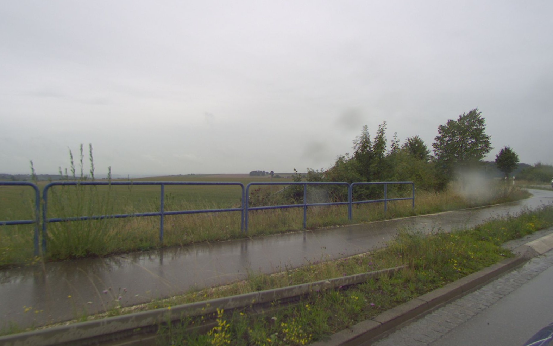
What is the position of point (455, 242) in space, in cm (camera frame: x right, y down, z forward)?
(362, 137, 741)

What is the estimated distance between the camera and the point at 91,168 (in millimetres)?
5649

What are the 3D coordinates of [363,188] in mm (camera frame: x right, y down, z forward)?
(3780, 672, 15658)

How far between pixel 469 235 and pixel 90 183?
7622mm

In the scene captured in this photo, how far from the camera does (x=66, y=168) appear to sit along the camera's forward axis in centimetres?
559

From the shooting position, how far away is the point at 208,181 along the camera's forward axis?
7.22 metres

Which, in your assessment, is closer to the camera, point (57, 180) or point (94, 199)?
point (57, 180)

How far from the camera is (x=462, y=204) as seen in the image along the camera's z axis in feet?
52.5

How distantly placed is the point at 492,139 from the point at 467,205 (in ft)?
46.1

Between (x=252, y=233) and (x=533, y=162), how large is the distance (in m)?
70.3

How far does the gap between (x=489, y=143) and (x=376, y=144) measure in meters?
16.6

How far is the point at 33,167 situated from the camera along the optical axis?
5052mm

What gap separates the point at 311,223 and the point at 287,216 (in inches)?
32.3

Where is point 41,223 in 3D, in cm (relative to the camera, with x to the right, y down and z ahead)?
(-350, 72, 493)

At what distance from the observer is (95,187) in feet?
18.6

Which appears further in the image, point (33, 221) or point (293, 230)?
point (293, 230)

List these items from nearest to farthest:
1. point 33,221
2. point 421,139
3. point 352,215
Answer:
point 33,221 < point 352,215 < point 421,139

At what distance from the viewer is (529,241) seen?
8087 mm

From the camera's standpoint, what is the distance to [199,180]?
7.07m

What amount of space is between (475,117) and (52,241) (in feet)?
98.9

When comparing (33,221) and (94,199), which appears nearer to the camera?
(33,221)

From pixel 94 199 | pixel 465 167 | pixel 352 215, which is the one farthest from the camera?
pixel 465 167

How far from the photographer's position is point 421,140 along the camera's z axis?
157ft
